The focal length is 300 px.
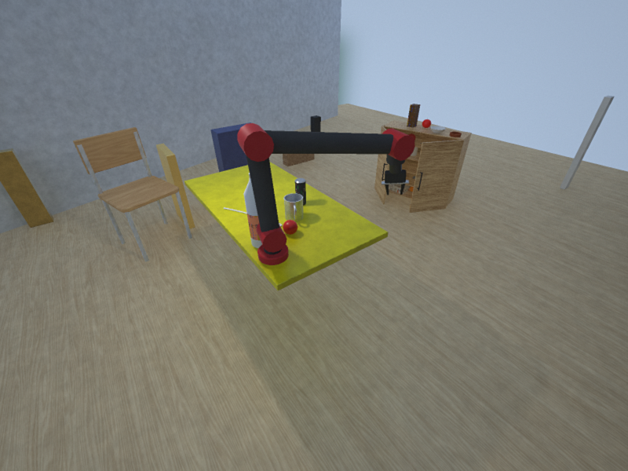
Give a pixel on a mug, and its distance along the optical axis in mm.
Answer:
(293, 207), 1351 mm

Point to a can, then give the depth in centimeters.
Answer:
(301,188), 148.2 centimeters

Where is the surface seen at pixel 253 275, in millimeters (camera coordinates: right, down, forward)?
(-434, 289, 2158)

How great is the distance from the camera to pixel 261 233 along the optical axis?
43.72 inches

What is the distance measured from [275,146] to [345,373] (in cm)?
118.5

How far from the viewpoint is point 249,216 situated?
46.25 inches

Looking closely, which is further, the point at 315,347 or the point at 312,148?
the point at 315,347

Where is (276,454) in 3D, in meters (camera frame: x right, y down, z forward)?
(-0.155, 0.907, 1.253)

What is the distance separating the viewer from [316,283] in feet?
6.839

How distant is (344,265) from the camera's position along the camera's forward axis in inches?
88.16

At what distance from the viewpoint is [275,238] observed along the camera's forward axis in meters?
1.101

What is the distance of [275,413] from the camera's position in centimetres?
138.6

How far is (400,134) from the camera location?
1.071 metres

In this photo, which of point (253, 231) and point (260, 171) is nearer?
point (260, 171)

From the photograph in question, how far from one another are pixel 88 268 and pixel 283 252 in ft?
6.237

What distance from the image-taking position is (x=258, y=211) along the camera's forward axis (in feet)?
3.471

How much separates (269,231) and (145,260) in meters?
1.659

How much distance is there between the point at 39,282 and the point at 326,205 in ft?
7.012

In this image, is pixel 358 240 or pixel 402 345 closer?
pixel 358 240
